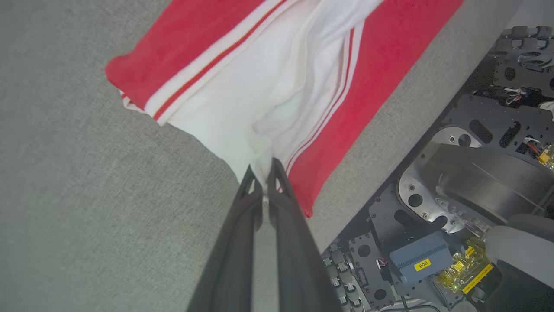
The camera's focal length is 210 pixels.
camera proximity pixel (189,75) vs pixel (408,52): pixel (189,75)
depth to pixel (138,151): 16.6 centimetres
pixel (369,13) z distance from camera: 15.2 centimetres
pixel (46,134) distance to camera: 16.3 centimetres
dist pixel (272,287) to pixel (189,75): 19.6 centimetres
depth to pixel (272,287): 19.7 centimetres
